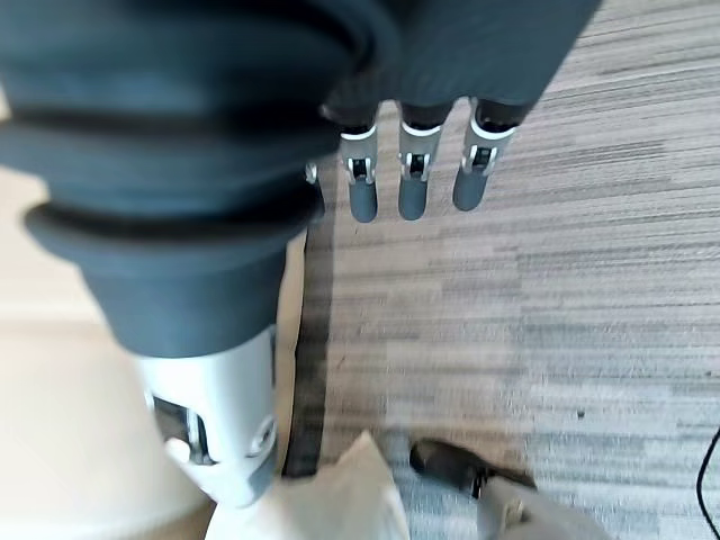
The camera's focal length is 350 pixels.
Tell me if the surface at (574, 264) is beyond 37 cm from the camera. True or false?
True
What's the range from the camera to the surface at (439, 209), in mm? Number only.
691
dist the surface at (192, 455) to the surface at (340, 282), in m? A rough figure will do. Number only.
0.64
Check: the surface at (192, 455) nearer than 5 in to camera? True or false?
True
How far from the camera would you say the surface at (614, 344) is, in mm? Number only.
556
